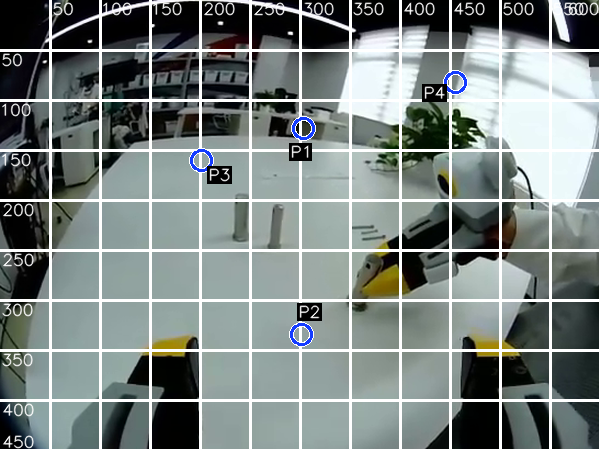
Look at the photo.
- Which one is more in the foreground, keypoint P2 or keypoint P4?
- Keypoint P2
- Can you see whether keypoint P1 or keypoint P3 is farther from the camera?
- Keypoint P1
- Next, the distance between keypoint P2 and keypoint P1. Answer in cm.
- About 378 cm
